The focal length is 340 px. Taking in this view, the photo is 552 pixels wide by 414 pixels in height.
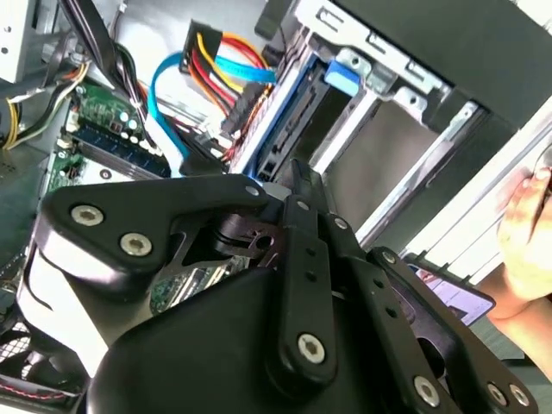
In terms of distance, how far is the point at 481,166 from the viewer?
0.169 meters

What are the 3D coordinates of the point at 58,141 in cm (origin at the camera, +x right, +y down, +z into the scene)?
(-19.8, -5.8, 30.9)

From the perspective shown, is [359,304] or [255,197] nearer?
[359,304]

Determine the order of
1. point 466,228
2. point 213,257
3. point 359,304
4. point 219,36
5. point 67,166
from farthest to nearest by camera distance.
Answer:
1. point 466,228
2. point 67,166
3. point 219,36
4. point 213,257
5. point 359,304

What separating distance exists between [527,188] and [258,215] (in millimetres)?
362

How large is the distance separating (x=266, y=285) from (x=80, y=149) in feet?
1.022

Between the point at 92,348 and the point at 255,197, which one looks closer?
the point at 92,348

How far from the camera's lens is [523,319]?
47.7cm

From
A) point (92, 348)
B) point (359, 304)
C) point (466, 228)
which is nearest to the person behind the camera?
point (92, 348)

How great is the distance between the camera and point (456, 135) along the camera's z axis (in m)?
0.166

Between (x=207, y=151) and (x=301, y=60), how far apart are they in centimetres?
12.6

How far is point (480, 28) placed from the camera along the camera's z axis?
0.457 feet

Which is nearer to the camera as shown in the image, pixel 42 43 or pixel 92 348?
pixel 92 348

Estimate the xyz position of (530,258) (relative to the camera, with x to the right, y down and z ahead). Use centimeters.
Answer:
(27.5, 5.8, 36.4)

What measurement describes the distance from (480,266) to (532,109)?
1.096 ft

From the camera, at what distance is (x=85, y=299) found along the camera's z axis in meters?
0.067

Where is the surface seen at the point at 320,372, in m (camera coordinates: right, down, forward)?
(0.008, 0.030, 0.060)

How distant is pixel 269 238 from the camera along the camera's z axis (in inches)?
4.60

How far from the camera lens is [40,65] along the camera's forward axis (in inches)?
9.25

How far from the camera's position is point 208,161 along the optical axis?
278 millimetres

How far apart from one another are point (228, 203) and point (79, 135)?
0.262 m

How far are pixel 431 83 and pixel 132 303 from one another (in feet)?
0.495

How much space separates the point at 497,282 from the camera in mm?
449
